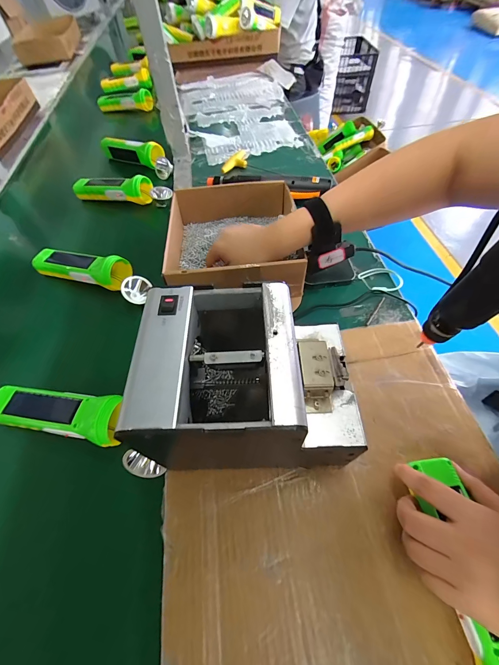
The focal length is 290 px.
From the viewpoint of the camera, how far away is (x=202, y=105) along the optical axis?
848 mm

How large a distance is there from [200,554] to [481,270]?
327 millimetres

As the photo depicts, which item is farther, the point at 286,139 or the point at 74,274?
the point at 286,139

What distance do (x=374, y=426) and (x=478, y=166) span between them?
286mm

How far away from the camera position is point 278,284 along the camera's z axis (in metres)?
0.244

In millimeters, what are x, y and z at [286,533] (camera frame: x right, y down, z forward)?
(35, 187, 267)

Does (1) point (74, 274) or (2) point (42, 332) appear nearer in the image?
(1) point (74, 274)

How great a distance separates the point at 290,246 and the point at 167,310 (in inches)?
8.14

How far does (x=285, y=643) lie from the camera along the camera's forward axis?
0.227 m

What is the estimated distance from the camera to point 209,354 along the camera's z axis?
0.227m

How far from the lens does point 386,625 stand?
227mm

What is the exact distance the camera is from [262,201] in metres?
0.497

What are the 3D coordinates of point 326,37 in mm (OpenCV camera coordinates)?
(396, -1514, 1469)

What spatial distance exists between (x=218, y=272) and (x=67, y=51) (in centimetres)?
149.9

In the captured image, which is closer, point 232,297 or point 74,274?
point 232,297

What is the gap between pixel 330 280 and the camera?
16.77 inches

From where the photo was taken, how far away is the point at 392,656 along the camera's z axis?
0.218 meters

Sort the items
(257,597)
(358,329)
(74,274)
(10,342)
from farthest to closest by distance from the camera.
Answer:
(10,342) → (74,274) → (358,329) → (257,597)

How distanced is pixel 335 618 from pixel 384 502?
101 mm

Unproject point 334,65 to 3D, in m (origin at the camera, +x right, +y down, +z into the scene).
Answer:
(0.484, -1.520, 1.629)

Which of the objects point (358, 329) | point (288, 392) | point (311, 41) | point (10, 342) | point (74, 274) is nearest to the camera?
point (288, 392)

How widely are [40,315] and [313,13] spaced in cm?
153.6

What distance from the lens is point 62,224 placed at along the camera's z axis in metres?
0.835
